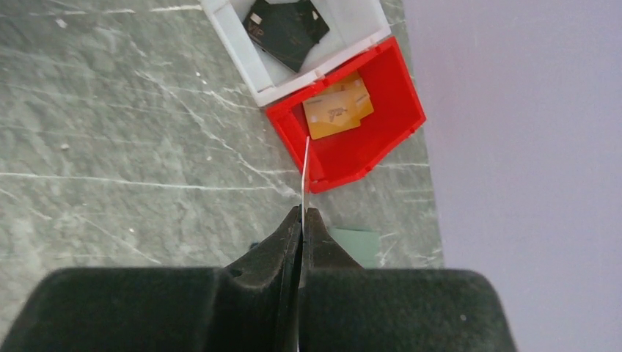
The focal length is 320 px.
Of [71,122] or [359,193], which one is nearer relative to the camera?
[71,122]

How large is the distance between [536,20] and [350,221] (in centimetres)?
33.9

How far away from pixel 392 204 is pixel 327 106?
0.639 feet

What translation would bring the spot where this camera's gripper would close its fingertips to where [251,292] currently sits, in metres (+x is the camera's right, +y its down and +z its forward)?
(-0.003, -0.003, -0.107)

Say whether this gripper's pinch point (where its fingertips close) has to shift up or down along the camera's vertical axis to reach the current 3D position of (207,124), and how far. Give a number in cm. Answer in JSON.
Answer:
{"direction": "up", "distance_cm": 7.5}

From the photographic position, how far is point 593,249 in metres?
0.38

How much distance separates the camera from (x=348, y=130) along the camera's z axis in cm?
46.1

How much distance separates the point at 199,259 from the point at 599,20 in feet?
1.61

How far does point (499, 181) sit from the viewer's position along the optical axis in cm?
46.0

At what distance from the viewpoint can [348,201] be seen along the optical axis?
0.47m

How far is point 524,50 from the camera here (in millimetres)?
383

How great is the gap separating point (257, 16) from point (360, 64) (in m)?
0.14

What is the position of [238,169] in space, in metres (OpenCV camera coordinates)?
(-0.094, -0.006, 0.380)

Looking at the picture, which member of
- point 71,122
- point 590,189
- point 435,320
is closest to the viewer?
point 435,320

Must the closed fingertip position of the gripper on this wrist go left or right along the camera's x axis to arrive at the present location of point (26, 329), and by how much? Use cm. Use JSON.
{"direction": "left", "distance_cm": 2.1}

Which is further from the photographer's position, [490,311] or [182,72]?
[182,72]

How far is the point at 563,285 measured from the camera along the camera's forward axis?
1.388 feet

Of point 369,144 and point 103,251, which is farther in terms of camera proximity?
point 369,144

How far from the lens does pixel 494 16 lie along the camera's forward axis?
1.316 ft

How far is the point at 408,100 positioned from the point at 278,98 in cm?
18.2

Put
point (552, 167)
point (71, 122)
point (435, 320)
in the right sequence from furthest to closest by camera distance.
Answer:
point (552, 167) > point (71, 122) > point (435, 320)

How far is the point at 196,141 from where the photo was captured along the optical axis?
0.35m

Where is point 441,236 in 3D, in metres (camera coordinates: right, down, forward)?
(0.228, 0.114, 0.582)

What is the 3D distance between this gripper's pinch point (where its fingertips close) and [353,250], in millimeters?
311

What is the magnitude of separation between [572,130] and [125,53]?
0.49 metres

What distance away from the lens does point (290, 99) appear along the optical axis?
1.153 ft

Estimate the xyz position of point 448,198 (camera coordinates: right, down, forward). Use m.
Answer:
(0.226, 0.041, 0.545)
